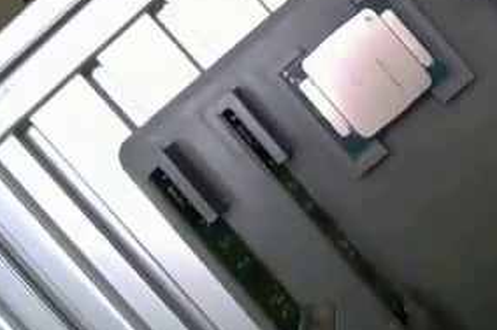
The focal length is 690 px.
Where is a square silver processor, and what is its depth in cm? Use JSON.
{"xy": [367, 71], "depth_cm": 28.0}
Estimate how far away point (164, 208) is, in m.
0.266
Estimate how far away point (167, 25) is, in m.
0.303
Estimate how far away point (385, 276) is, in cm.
29.1
